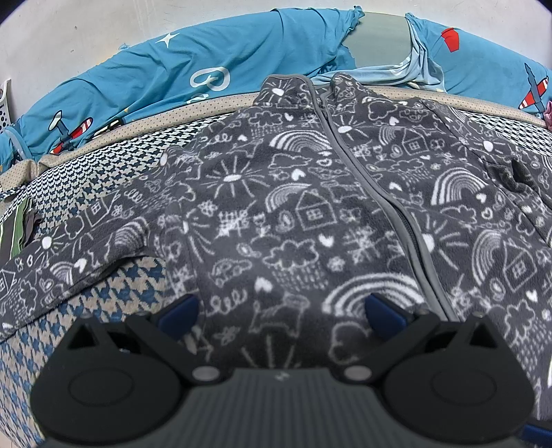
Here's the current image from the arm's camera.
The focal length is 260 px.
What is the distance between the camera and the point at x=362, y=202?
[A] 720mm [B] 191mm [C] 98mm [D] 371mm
B

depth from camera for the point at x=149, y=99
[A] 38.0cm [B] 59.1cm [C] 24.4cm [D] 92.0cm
A

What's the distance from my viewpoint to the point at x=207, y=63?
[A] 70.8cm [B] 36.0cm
B

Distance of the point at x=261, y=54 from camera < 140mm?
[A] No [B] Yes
A

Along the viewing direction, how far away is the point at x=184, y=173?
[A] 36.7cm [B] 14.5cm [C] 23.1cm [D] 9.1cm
C

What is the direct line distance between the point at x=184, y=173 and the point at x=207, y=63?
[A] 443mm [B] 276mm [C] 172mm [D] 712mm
B

